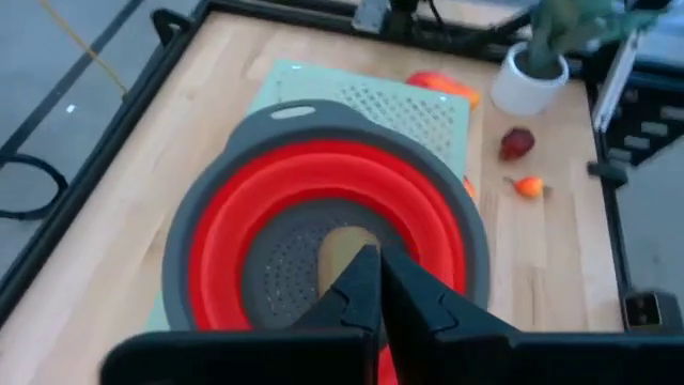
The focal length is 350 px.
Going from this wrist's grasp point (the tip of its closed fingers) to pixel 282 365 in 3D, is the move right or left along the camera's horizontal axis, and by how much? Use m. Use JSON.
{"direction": "left", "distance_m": 0.017}

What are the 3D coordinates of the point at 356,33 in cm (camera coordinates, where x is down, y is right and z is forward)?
(-30.4, 2.2, 64.6)

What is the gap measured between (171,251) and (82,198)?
0.36 m

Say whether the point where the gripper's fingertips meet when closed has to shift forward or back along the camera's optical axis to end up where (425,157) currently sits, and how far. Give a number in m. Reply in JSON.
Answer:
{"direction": "forward", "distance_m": 0.138}

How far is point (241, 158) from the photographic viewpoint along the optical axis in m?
0.24

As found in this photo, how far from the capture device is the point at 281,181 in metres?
0.28

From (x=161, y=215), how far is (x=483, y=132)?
19.54 inches

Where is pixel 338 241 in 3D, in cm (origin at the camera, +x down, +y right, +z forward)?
(3.2, -0.5, 25.0)

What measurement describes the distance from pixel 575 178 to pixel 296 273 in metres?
0.47

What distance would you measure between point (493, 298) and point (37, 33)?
8.291ft

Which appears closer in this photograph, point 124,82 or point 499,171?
point 499,171

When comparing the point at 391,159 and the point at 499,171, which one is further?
the point at 499,171

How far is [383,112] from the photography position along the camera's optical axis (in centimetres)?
36.6

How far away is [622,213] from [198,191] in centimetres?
57.7

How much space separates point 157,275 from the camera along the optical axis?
1.392 feet

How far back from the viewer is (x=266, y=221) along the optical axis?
11.18 inches

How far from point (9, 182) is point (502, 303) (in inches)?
71.89

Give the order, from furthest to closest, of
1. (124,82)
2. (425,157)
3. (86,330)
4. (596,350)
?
1. (124,82)
2. (86,330)
3. (425,157)
4. (596,350)

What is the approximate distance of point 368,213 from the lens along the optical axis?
0.973 ft

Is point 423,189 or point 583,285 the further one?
point 583,285

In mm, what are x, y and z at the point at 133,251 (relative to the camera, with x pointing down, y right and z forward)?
(71, -269, 437)

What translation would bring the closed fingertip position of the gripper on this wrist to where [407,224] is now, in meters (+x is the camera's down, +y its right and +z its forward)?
(0.003, 0.040, 0.166)

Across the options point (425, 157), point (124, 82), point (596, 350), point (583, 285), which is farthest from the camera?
point (124, 82)

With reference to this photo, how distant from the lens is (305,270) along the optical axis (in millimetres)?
278

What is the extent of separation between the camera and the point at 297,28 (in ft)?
2.15

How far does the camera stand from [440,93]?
0.38m

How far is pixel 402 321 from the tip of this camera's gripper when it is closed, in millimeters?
33
